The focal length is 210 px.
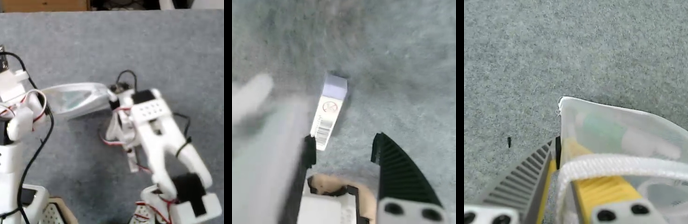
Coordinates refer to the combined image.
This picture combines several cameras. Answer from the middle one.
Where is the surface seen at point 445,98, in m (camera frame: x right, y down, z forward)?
(0.072, -0.010, 0.153)

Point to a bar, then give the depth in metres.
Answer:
(330, 112), 0.148 metres

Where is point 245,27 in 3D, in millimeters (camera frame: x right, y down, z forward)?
(-60, -52, 126)

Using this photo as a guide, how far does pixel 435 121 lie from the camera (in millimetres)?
166

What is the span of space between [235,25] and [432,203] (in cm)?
13.9

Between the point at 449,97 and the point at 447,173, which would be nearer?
the point at 449,97

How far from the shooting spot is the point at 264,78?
0.475ft

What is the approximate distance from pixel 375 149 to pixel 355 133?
51mm

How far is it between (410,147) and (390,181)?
0.097m

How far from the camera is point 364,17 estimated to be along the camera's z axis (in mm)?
122

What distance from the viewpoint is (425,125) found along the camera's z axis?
16.9 cm

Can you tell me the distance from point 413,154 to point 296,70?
125 mm

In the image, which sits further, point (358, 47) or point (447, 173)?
point (447, 173)

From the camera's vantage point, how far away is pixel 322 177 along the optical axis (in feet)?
0.699

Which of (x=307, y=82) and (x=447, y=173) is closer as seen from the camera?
(x=307, y=82)

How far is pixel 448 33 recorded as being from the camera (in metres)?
0.126

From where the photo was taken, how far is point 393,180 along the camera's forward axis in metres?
0.095

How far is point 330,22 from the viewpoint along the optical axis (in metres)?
0.124
